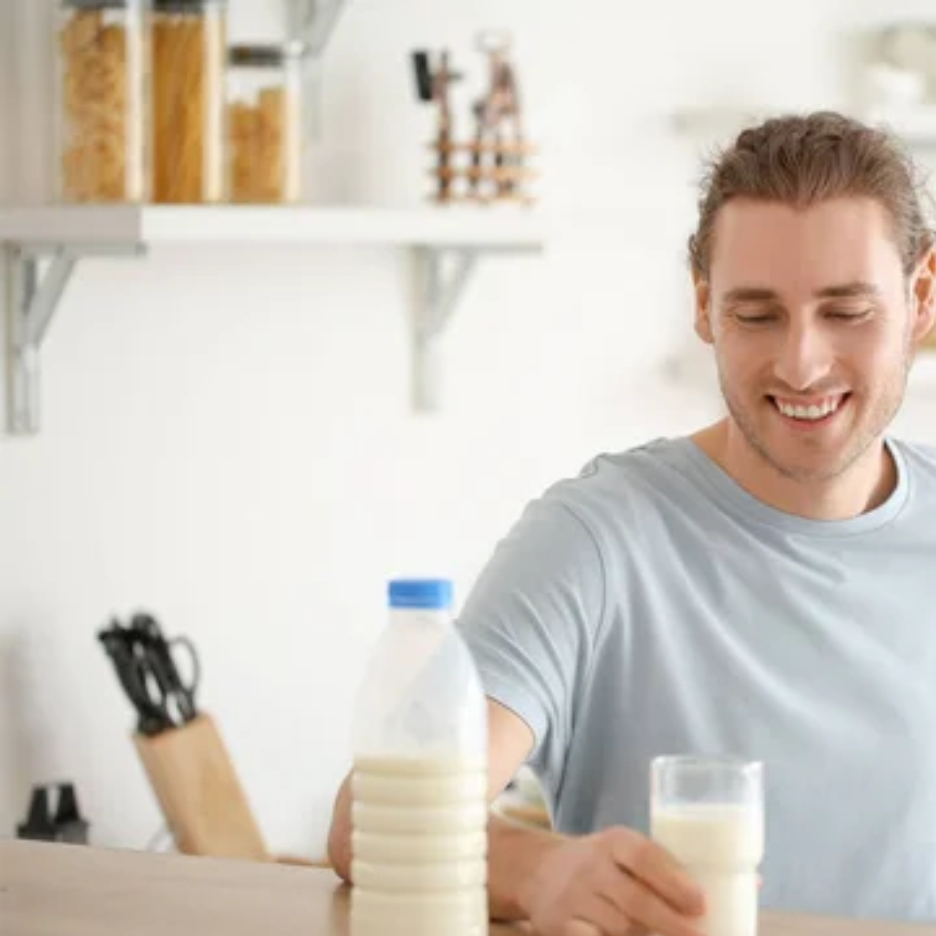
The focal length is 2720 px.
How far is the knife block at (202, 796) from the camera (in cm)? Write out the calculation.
Opposite edges: (198, 714), (258, 861)
Actual size ≈ 17.4 cm
Apparent size = √((258 - 198)² + (861 - 714)²) = 159 px
Distance from the camera = focal length · actual size / apparent size = 2720 · 17.4 / 159 = 297.7 cm
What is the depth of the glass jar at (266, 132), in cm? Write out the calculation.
Opposite edges: (262, 43), (262, 203)
Actual size ≈ 17.8 cm
Apparent size = 203 - 43 = 160 px
Distance from the camera = focal length · actual size / apparent size = 2720 · 17.8 / 160 = 302.6 cm
